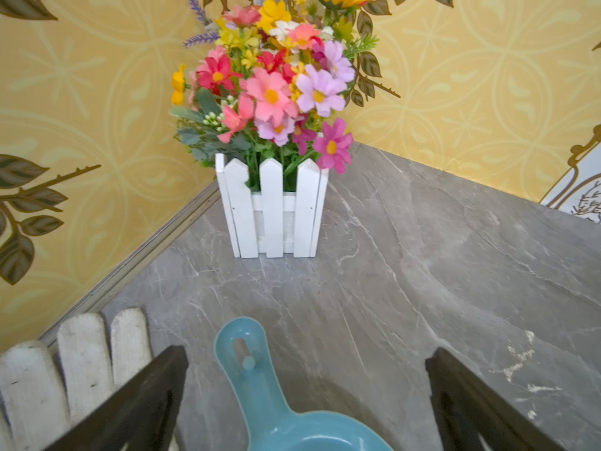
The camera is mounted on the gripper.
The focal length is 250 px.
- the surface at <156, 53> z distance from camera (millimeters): 262
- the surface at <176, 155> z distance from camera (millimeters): 334
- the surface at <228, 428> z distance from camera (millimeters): 188
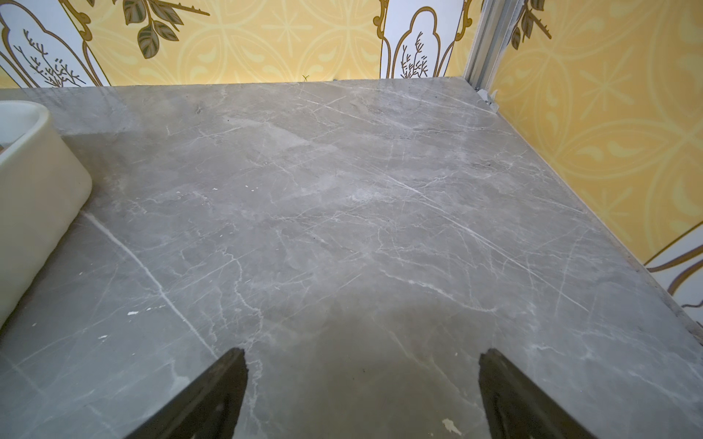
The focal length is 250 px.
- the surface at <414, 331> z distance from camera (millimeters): 165
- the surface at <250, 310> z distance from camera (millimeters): 170
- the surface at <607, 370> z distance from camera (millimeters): 155
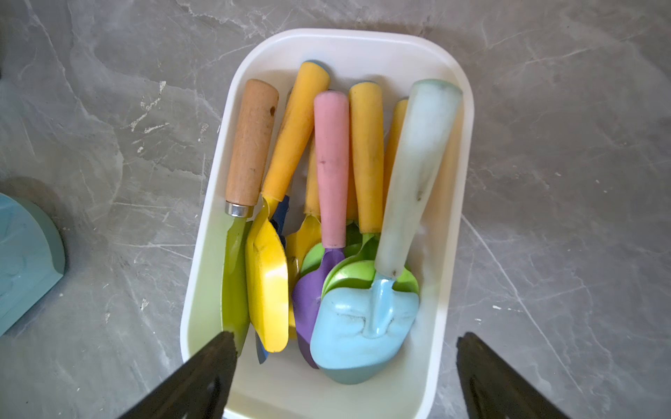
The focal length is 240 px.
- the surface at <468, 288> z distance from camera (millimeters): 197
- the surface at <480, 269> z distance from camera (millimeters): 197
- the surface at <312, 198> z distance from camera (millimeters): 187
